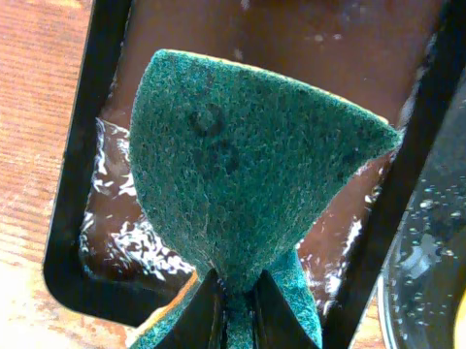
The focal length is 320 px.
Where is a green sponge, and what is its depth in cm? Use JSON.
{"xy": [246, 166], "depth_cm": 8.0}
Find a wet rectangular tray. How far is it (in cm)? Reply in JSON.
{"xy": [80, 154], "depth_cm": 18.3}
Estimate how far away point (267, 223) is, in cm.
8.3
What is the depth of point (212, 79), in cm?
7.9
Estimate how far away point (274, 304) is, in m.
0.070
